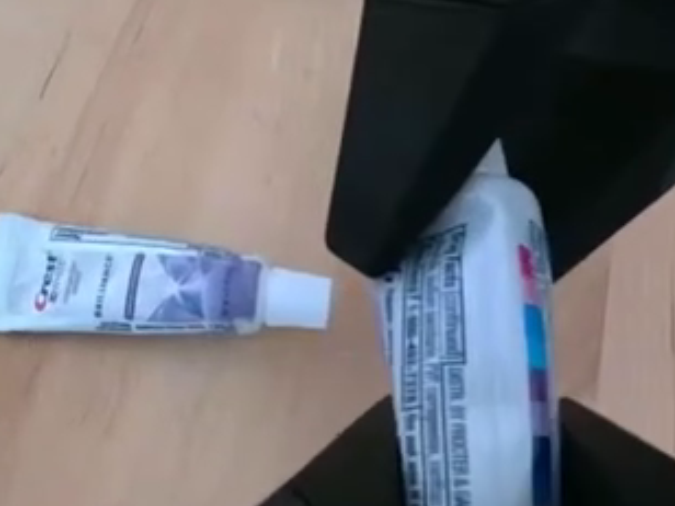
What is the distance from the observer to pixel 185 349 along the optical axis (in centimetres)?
21.3

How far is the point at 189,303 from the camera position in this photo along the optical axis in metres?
0.20

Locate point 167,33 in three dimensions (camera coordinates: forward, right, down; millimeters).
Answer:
(258, -57, -75)

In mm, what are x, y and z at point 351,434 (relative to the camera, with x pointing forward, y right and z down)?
(90, 2, 23)

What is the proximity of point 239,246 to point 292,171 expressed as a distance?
32mm

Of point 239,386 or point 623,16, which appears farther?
point 239,386

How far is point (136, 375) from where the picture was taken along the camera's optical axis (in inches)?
8.21

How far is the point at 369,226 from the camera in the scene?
9.4 centimetres

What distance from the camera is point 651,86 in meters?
0.11

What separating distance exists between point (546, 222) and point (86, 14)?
20.3 centimetres

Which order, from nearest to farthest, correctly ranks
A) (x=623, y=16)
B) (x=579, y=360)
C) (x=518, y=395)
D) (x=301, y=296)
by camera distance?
(x=518, y=395) < (x=623, y=16) < (x=301, y=296) < (x=579, y=360)

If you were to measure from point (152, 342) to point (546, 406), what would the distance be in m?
0.15

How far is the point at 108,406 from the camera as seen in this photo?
0.20 m

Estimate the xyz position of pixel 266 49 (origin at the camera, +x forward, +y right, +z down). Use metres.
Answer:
(0.261, -0.024, -0.071)

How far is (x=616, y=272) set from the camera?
0.24 metres

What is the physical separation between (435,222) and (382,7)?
29 millimetres

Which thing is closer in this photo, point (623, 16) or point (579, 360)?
point (623, 16)

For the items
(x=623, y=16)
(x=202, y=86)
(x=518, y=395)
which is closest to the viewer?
(x=518, y=395)

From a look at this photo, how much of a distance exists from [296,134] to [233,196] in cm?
3.2

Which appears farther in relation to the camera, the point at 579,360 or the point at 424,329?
the point at 579,360

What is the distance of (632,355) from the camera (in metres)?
0.23

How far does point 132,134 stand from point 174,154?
0.01 meters

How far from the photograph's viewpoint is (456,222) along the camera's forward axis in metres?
0.09
